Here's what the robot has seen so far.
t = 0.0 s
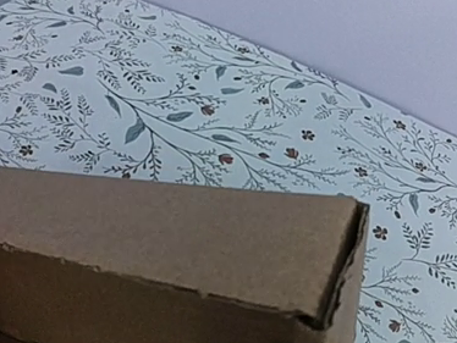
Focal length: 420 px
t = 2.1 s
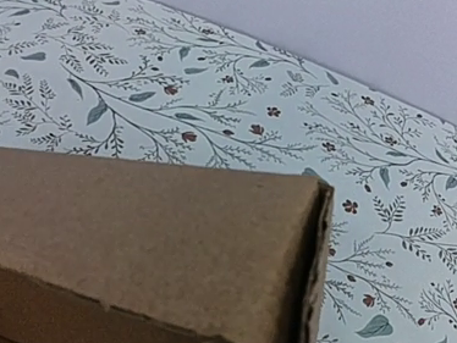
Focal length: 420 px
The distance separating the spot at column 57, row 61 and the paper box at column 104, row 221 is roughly 17.4 inches.
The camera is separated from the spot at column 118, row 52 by 19.1 inches.
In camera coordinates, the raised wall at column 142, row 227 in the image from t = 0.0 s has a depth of 3.8 inches.
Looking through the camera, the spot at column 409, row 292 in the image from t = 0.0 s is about 13.7 inches away.
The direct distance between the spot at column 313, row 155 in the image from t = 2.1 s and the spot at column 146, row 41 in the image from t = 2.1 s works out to 10.1 inches.
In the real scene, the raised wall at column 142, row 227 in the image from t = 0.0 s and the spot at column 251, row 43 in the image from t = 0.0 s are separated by 20.7 inches, point to point.
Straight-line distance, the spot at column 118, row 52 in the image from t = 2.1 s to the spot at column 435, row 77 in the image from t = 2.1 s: 16.3 inches.
